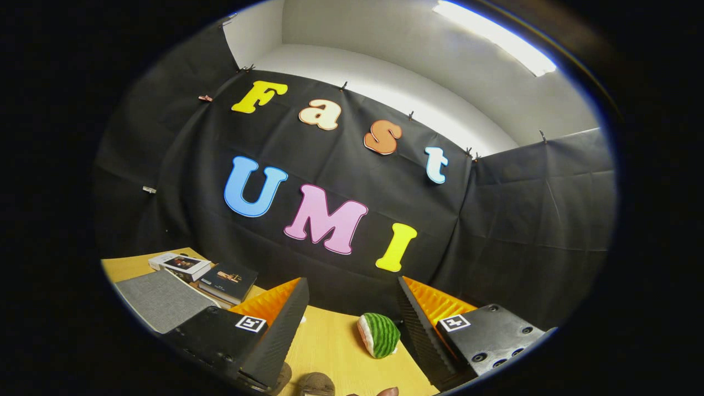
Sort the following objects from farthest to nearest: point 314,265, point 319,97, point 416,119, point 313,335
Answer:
point 416,119, point 319,97, point 314,265, point 313,335

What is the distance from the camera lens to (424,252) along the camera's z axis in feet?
3.232

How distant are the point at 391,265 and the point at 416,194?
495 mm

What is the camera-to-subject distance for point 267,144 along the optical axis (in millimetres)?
885

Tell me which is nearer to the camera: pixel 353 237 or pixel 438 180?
pixel 353 237

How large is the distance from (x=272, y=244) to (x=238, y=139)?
708mm

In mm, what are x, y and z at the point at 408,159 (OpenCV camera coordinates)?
(346, -275, 1055)

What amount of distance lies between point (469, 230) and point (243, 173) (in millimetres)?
1368

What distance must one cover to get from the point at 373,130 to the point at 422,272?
40.74 inches

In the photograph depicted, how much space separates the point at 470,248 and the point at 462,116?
1.500 m

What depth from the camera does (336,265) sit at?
874 mm

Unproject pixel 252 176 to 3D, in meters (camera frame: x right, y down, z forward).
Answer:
(-0.527, -0.135, 0.854)

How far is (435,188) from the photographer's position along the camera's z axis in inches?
41.89

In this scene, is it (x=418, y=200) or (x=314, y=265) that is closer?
(x=314, y=265)

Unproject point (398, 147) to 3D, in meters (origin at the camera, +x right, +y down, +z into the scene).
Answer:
(0.284, -0.360, 1.049)

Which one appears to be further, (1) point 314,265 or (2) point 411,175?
(2) point 411,175

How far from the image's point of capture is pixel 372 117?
104.6 centimetres

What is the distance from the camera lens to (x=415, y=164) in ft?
3.475

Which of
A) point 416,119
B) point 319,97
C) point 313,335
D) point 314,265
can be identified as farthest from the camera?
point 416,119

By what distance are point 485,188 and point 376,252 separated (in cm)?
84.9

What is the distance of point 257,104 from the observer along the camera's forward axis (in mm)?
908

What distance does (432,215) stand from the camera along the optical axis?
102.8cm

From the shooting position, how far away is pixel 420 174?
3.460 ft
